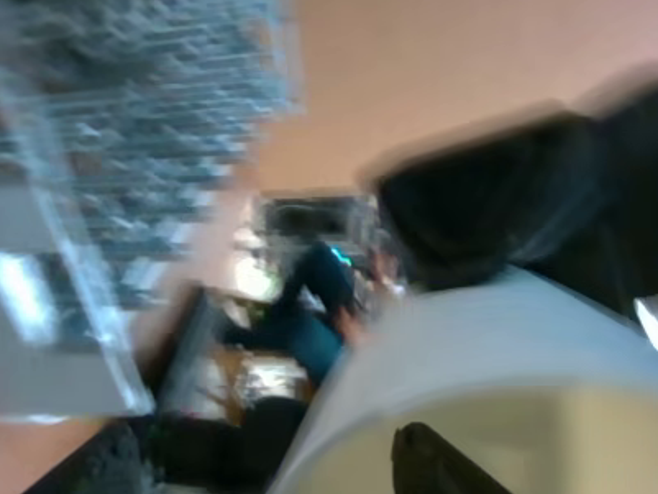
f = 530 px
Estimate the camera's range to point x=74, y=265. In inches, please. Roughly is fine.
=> 9in
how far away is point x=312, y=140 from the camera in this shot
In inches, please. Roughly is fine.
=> 34in
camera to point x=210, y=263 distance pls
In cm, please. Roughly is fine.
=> 65cm
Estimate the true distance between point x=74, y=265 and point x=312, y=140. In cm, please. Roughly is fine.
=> 68cm
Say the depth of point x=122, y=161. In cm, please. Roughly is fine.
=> 42cm
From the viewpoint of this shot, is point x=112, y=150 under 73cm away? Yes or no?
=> Yes
